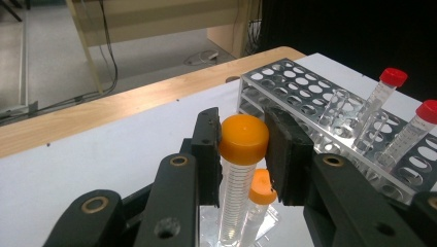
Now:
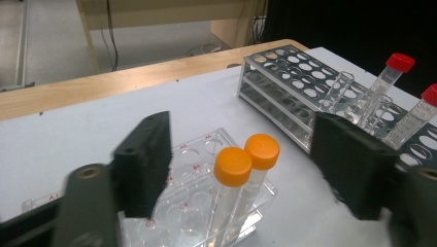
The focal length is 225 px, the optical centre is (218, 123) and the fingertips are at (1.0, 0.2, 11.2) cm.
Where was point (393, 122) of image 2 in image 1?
[391, 135]
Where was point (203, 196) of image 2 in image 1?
[211, 226]
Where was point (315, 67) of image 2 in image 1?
[312, 80]
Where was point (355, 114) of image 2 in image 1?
[353, 128]
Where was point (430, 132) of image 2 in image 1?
[429, 141]
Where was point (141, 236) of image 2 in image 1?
out of view
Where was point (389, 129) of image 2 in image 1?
[387, 142]
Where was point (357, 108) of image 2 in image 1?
[354, 122]
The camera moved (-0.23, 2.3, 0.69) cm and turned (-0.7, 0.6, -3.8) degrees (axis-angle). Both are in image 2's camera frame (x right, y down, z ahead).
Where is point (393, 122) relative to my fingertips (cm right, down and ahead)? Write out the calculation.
In image 1: (391, 135)
Lens distortion: small
With the camera's turn undone = (391, 135) rotated by (0.7, -0.6, 3.8) degrees = (386, 143)
Parallax in y = 143 - 122 = 21 px
Pixels from centre = 143 - 123 = 20 px
Depth = (focal length * move down - pixels from centre * move ahead) / parallax = (225 * 2.3 - 20 * 0.69) / 21 = (517.5 - 13.8) / 21 = 503.7 / 21 = 24.0 cm
Right of the camera: about 18.9 cm
Down from the camera: about -0.1 cm
From the fingertips = (right, down, depth) - fingertips = (18.9, -0.1, 24.0) - (1.0, 0.2, 11.2) = (17.9, -0.3, 12.8) cm
Between the fingers? no
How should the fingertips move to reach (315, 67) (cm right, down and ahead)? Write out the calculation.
In image 1: (312, 80)
Lens distortion: small
With the camera's turn undone = (312, 80) rotated by (0.7, -0.6, 3.8) degrees = (312, 84)
Parallax in y = 84 - 67 = 17 px
Pixels from centre = 84 - 123 = -39 px
Depth = (focal length * move down - pixels from centre * move ahead) / parallax = (225 * 2.3 - (-39) * 0.69) / 17 = (517.5 - (-26.91)) / 17 = 544.41 / 17 = 32.0 cm
Right of the camera: about 14.0 cm
Down from the camera: about -8.1 cm
From the fingertips = (right, down, depth) - fingertips = (14.0, -8.1, 32.0) - (1.0, 0.2, 11.2) = (13.0, -8.3, 20.8) cm
Between the fingers? no
